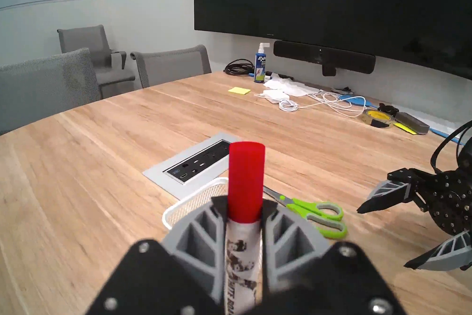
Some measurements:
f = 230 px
A rangefinder aimed at the red cap at pixel <246, 155> accidentally measured the scissors at pixel <309, 210> instead. Is the resulting reading for the red cap at pixel <246, 155> too high or too low?
a: too low
b: too high
b

Suppose the picture is drawn on a screen starting at its top row. Which shows up first, the scissors at pixel <309, 210> or the red cap at pixel <246, 155>?
a: the scissors
b: the red cap
b

Which side of the image is free of the scissors at pixel <309, 210>, right or left?
a: left
b: right
a

Towing the scissors at pixel <309, 210> and the red cap at pixel <246, 155> away from the lens together, is the scissors at pixel <309, 210> the trailing one?
a: yes
b: no
b

